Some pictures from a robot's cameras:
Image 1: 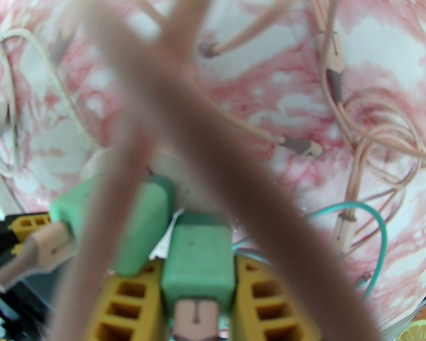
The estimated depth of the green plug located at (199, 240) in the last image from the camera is 85 millimeters.
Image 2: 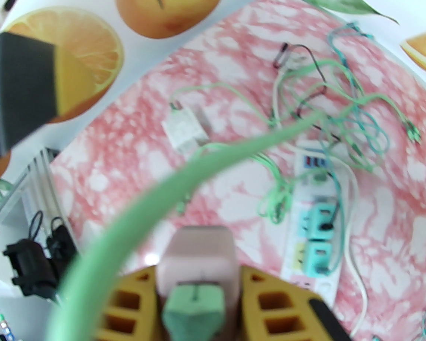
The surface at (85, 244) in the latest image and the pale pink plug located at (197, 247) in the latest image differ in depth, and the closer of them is the pale pink plug located at (197, 247) in the latest image.
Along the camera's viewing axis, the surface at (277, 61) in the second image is 410 millimeters out.
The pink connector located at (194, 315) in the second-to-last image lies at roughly 55 millimeters from the camera.
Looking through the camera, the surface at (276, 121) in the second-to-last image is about 117 millimeters away.
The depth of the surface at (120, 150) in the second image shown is 432 millimeters.
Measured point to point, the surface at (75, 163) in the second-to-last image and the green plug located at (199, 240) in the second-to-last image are 122 millimeters apart.
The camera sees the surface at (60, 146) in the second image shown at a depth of 531 millimeters.
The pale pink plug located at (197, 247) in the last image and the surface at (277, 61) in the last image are 419 millimeters apart.
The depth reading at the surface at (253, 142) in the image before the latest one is 125 millimeters.
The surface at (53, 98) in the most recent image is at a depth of 93 millimeters.
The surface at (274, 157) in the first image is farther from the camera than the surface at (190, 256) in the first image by 49 millimeters.
